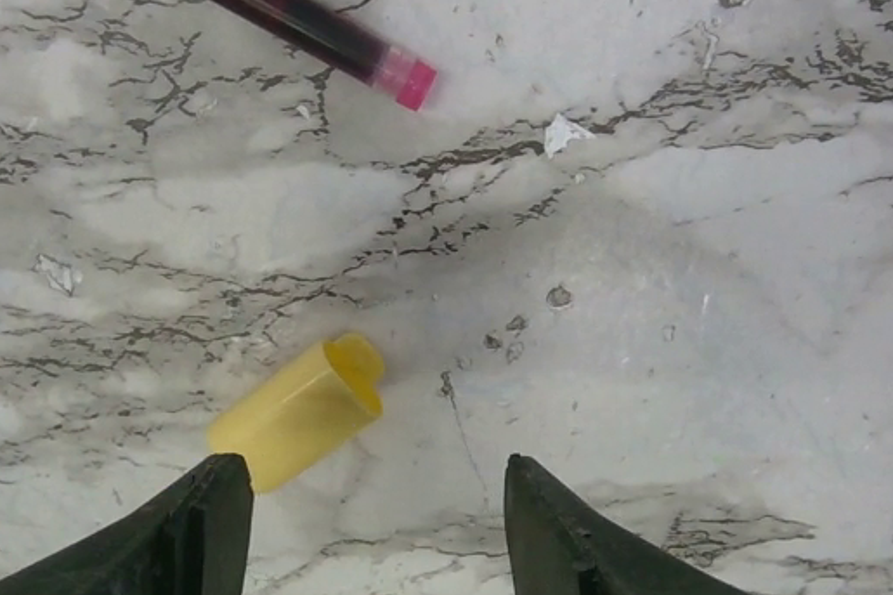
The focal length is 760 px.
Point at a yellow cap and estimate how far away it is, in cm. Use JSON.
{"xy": [318, 401], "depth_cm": 17.7}
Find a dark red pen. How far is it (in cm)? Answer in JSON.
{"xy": [292, 7], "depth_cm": 14.9}
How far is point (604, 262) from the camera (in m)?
0.176
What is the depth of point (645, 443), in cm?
19.6
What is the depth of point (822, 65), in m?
0.156
